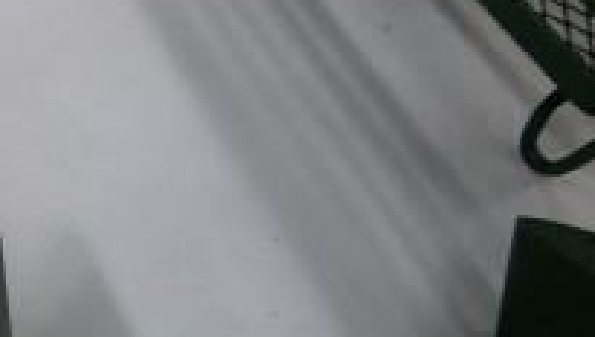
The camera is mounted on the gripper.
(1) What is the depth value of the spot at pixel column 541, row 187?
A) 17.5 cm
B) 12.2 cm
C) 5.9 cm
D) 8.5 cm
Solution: B
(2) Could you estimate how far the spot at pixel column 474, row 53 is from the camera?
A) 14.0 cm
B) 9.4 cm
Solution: A
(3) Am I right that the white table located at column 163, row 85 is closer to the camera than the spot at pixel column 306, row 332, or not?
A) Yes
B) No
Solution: B
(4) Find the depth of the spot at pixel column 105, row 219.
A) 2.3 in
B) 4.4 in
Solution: B
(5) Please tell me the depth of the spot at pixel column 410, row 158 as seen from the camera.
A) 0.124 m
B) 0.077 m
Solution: A
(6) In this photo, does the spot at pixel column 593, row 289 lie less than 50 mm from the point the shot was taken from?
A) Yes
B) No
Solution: B
